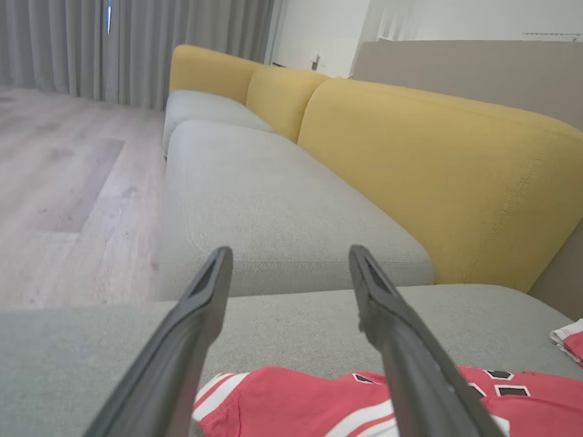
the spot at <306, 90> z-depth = 1.50 metres
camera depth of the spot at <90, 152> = 1.60 metres
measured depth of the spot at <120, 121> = 2.34 metres
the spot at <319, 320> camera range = 0.32 metres
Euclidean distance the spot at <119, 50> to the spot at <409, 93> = 2.95 metres
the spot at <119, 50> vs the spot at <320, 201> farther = The spot at <119, 50>
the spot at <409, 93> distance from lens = 0.93 metres
